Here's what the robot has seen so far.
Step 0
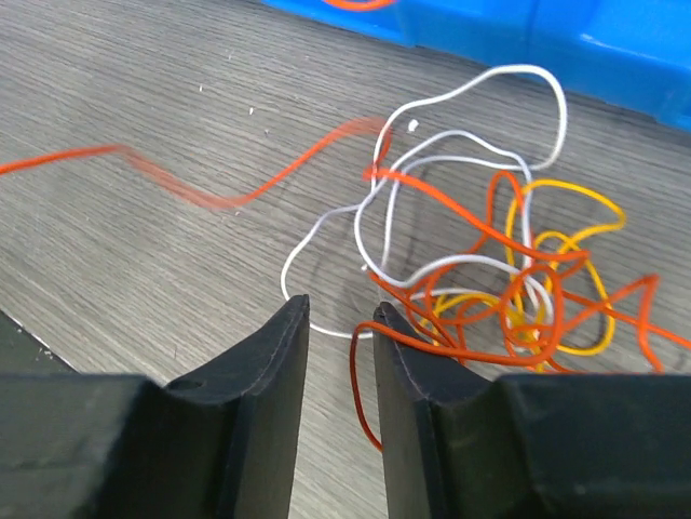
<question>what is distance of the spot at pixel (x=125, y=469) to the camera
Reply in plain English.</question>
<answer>Maybe 1.3 in.</answer>
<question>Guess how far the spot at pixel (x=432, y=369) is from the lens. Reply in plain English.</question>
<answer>Depth: 3.4 in.</answer>
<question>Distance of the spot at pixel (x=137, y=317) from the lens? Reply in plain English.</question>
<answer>Approximately 8.9 in.</answer>
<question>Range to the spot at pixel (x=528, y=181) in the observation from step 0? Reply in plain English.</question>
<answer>The depth is 6.1 in.</answer>
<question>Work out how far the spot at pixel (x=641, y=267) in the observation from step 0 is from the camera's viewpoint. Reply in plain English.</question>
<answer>Approximately 5.6 in.</answer>
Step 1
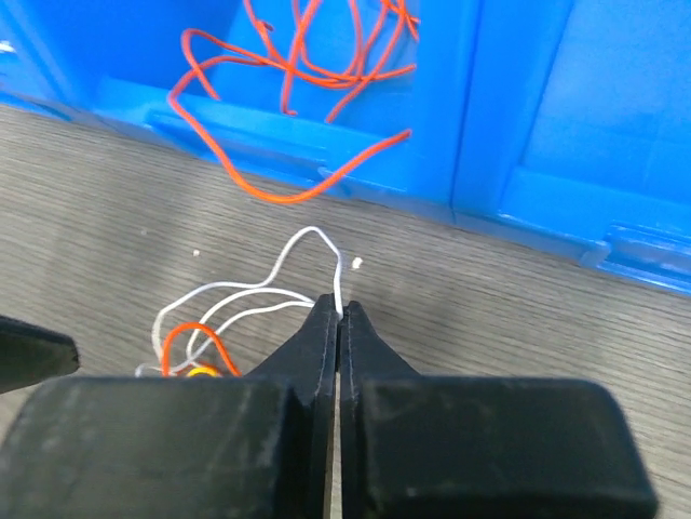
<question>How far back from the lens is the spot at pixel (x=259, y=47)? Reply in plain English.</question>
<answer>That's 8.0 in.</answer>
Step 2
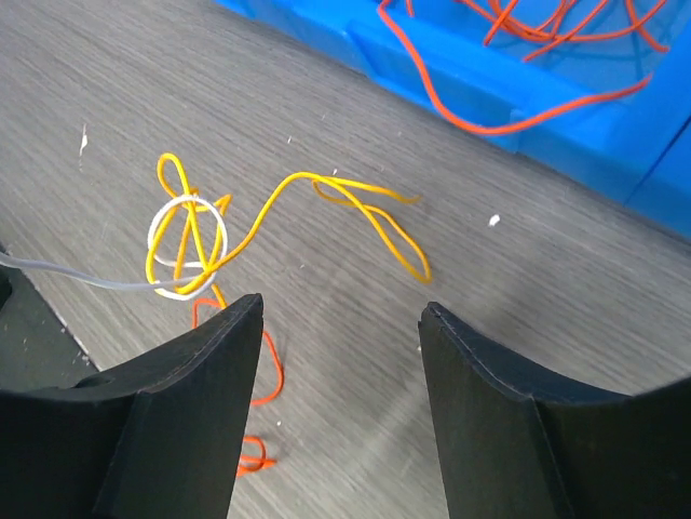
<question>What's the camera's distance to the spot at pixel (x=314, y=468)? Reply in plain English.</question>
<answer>Depth: 7.4 in.</answer>
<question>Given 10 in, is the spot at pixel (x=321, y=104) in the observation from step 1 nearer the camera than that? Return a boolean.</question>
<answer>True</answer>
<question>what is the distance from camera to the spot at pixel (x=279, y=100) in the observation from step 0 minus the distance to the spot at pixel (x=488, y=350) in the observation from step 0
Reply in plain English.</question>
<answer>1.4 in behind.</answer>
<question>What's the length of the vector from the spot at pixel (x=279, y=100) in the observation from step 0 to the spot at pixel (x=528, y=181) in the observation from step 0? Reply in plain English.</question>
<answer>4.6 in or so.</answer>
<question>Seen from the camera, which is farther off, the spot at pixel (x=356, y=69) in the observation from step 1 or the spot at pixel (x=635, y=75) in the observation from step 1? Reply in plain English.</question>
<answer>the spot at pixel (x=356, y=69) in the observation from step 1</answer>
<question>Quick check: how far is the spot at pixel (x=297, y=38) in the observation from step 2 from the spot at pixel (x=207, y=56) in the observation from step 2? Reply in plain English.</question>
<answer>They're about 3.5 in apart.</answer>
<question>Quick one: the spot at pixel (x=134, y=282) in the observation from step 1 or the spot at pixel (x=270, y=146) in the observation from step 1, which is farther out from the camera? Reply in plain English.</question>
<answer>the spot at pixel (x=134, y=282) in the observation from step 1</answer>
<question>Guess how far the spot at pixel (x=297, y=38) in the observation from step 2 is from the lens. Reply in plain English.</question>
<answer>Around 7.8 in.</answer>
